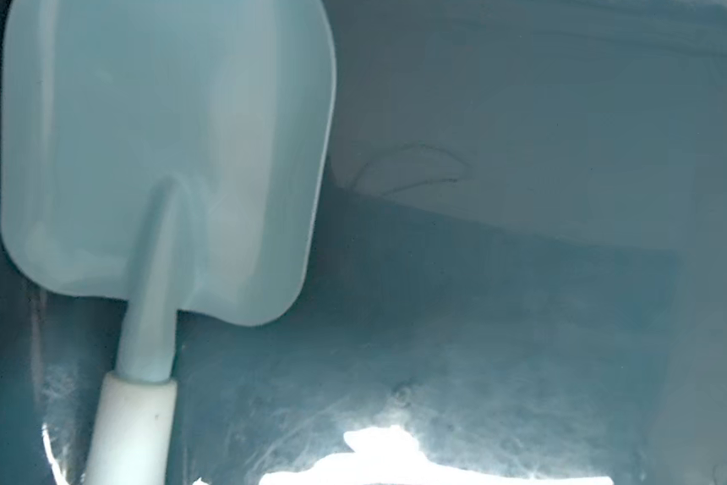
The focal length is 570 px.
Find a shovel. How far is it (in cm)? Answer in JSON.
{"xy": [166, 63], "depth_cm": 12.4}
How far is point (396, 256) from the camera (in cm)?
14.3
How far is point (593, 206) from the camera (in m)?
0.143
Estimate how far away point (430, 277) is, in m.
0.144
